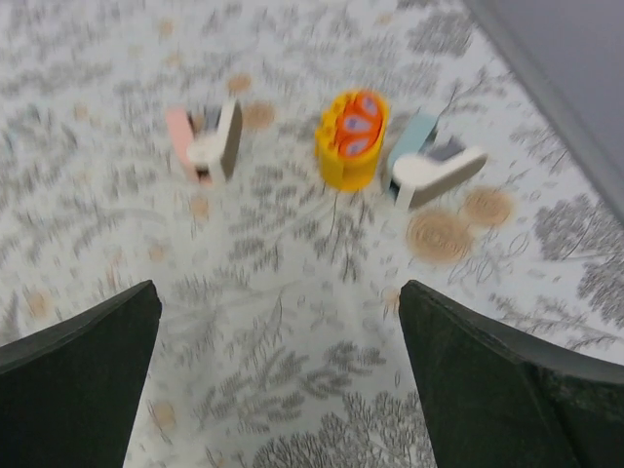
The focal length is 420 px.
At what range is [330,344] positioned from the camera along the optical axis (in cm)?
23.8

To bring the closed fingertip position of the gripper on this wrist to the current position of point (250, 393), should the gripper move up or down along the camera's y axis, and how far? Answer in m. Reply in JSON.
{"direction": "down", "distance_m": 0.066}

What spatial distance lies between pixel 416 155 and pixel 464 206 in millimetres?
48

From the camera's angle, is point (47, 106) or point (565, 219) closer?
point (565, 219)

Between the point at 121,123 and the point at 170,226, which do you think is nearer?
the point at 170,226

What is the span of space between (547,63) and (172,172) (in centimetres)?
31.7

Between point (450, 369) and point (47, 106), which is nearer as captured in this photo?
point (450, 369)

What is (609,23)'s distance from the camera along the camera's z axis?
323 millimetres

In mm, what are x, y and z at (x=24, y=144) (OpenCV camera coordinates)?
(-221, -69, 307)

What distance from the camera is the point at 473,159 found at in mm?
272

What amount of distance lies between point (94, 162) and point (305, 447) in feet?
0.793

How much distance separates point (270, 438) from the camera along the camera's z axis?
0.213 metres

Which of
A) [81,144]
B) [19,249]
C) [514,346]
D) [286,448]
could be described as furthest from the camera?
[81,144]

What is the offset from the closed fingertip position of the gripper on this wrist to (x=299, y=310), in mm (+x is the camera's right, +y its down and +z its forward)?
(5, 25, 99)

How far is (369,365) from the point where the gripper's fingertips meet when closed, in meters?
0.108

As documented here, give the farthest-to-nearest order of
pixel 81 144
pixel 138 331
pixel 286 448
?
pixel 81 144 → pixel 286 448 → pixel 138 331

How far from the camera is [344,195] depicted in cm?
28.7

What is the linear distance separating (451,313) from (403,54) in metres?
0.301

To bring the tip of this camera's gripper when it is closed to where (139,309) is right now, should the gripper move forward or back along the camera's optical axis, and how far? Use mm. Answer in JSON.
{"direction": "back", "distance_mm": 23}

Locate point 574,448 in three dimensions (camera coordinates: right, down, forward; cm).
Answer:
(3.8, 3.1, 6.3)

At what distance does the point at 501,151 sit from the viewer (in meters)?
0.307

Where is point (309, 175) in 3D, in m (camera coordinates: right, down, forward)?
(-0.002, -0.041, 0.295)

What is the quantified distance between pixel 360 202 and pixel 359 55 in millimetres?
147

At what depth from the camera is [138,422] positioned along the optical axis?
8.46 inches

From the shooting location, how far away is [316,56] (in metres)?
0.356

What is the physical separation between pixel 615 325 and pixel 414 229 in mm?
121

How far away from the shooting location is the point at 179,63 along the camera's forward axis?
35.1cm
